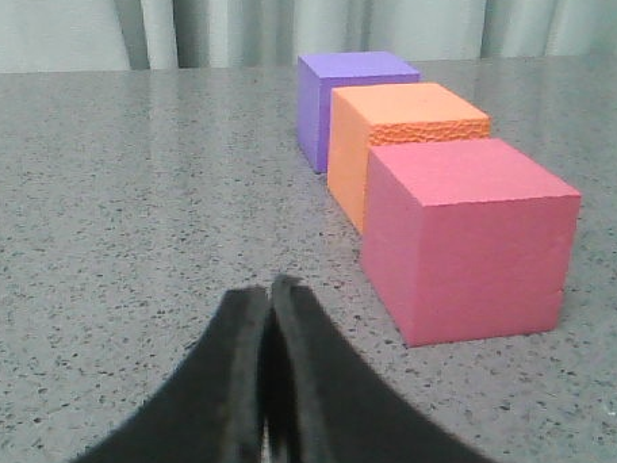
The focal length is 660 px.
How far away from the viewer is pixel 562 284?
0.26 metres

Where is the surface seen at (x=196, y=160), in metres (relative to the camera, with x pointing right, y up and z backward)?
(-0.071, 0.045, -0.415)

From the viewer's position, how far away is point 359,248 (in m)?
0.32

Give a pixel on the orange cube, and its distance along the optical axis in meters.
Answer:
[399,131], 0.306 meters

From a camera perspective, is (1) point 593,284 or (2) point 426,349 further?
(1) point 593,284

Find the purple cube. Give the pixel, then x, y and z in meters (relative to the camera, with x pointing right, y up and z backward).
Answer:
[355,68], at (0.028, 0.098, -0.394)

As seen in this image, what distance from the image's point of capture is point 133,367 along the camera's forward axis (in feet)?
0.79

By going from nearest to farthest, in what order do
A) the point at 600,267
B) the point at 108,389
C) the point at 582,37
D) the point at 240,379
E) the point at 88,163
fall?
the point at 240,379, the point at 108,389, the point at 600,267, the point at 88,163, the point at 582,37

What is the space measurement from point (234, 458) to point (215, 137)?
0.40m

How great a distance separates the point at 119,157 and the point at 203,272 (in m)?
0.15

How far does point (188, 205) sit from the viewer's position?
358 millimetres

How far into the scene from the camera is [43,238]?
1.049 feet

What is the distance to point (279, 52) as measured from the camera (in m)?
0.67

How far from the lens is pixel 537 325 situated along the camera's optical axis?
26.6 cm

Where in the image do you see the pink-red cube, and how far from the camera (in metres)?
[467,237], 0.241 metres

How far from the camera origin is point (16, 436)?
0.689 ft

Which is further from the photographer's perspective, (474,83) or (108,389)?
(474,83)

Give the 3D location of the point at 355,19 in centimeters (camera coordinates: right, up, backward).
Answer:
(4.8, 21.7, -67.2)

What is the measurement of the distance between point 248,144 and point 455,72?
266 millimetres

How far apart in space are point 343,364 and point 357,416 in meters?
0.01
